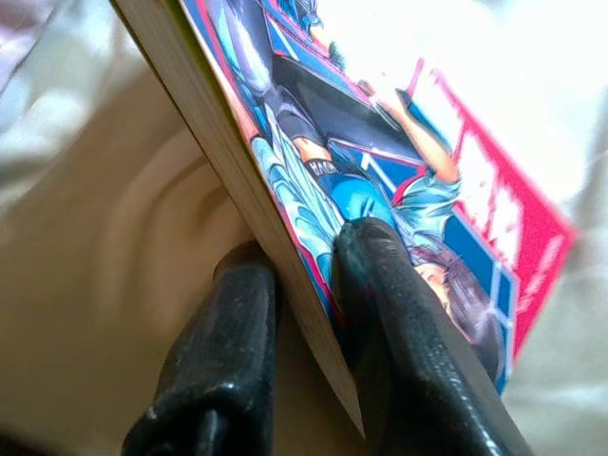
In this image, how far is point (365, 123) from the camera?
130 mm

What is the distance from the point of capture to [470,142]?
16.6 centimetres

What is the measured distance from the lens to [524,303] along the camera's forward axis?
138 millimetres

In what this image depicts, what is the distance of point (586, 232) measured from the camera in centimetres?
16.0

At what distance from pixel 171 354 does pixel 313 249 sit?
0.106 ft

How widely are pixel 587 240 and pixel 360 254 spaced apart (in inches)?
5.48

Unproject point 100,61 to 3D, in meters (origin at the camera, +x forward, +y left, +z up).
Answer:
(0.167, 0.087, 0.073)

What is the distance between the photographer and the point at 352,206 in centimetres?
10.7

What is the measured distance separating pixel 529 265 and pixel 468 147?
5.5cm

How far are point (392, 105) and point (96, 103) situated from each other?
120 mm

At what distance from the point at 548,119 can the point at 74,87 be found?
0.734 ft

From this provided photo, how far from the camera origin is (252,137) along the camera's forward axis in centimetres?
7.1

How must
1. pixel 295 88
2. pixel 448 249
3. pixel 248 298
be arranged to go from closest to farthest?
pixel 248 298
pixel 295 88
pixel 448 249

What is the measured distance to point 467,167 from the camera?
6.16 inches

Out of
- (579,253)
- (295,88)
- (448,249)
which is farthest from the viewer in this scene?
(579,253)

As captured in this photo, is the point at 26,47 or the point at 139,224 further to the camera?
the point at 26,47

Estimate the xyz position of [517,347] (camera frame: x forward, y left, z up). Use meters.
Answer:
(0.129, -0.075, -0.041)

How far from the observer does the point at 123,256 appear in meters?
0.126

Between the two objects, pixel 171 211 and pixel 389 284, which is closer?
pixel 389 284

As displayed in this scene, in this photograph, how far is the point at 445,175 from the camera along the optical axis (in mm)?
146

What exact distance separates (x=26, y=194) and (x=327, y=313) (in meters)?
0.129

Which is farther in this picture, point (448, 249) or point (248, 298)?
point (448, 249)

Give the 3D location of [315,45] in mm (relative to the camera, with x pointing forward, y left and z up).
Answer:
(126, -6, 61)
